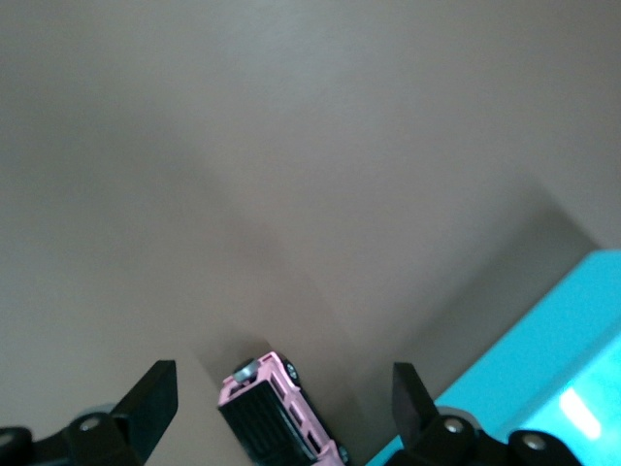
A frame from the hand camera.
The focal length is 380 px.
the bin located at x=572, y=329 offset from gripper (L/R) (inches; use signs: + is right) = 7.0
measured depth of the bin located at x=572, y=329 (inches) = 9.4
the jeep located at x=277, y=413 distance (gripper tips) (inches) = 4.9
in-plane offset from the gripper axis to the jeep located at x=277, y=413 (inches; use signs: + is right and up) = [-0.5, -3.1]
